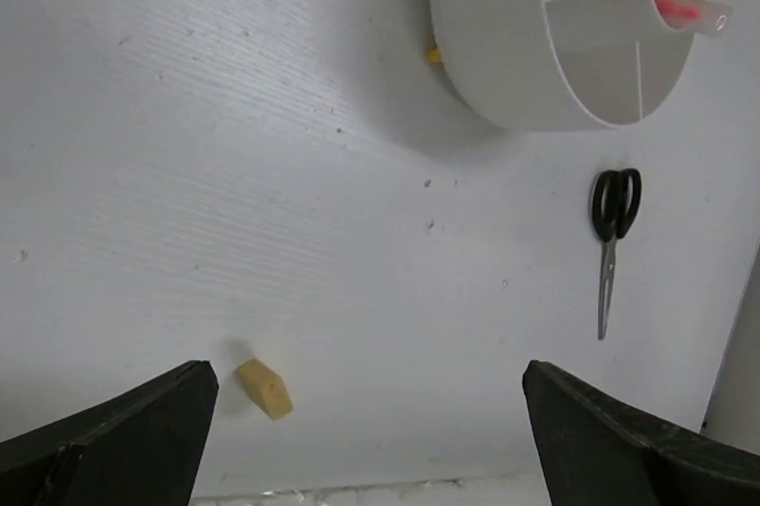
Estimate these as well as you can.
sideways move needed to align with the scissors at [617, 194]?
7.9in to the right, roughly.

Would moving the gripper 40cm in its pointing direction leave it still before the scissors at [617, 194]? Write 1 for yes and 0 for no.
0

